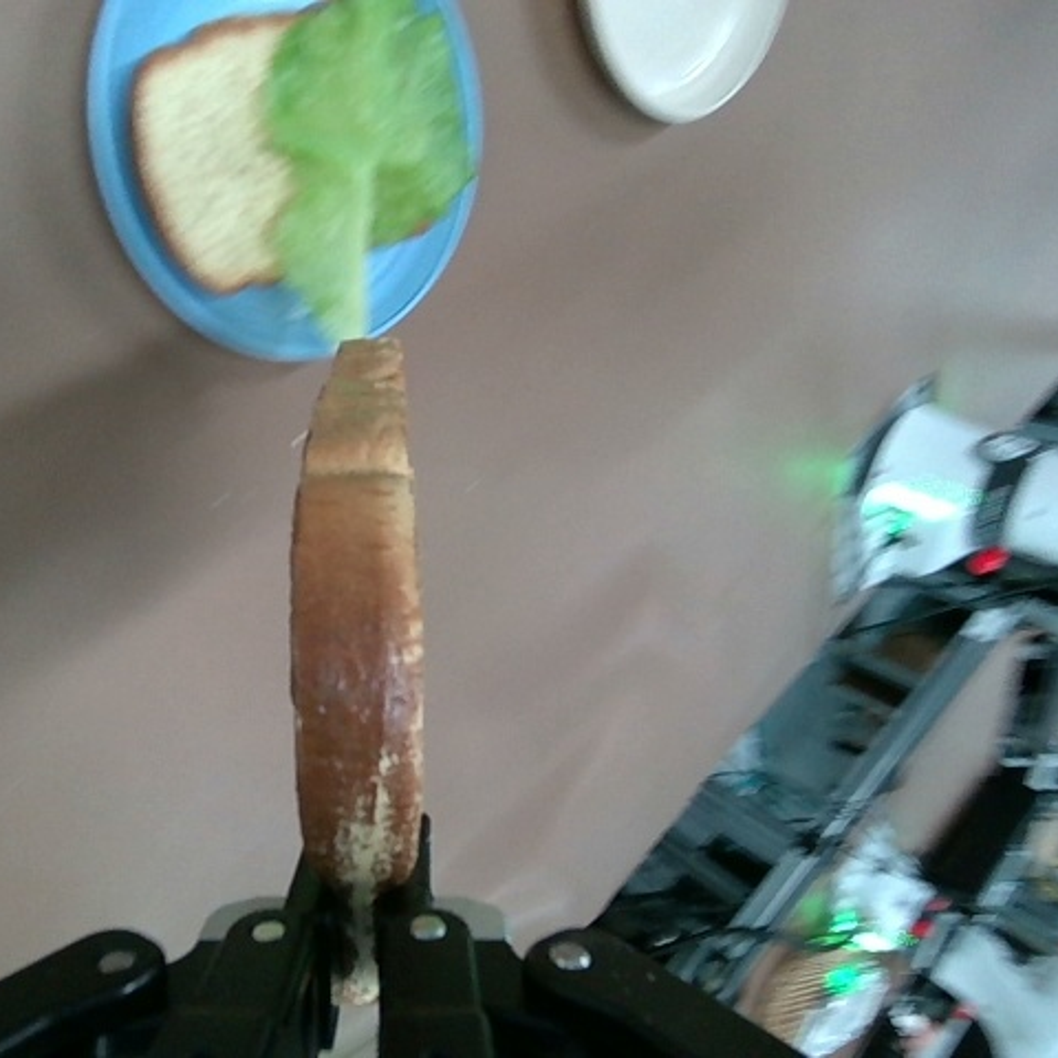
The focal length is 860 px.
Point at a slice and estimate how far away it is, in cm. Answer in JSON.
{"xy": [217, 186], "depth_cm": 36.6}
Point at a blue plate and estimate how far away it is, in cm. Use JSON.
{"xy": [261, 320], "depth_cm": 41.0}
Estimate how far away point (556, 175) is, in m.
0.52
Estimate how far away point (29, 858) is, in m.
0.44
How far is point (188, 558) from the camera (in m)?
0.45
